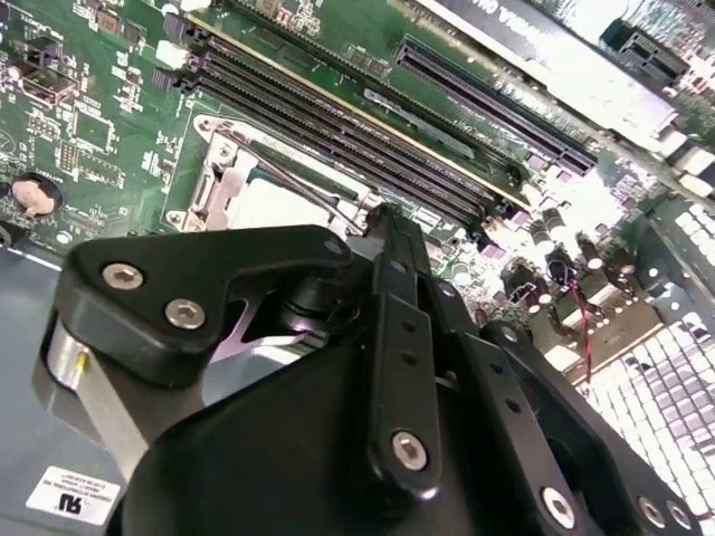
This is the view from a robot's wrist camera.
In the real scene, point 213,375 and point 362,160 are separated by 15 cm, point to point.
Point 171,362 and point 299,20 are 14 cm apart.
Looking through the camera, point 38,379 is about 8 cm away.
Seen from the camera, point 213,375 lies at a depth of 25 cm.
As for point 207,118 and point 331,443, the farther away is point 207,118.
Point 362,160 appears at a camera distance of 19 cm.
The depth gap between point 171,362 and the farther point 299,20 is 9 cm.
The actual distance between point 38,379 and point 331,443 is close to 6 cm.
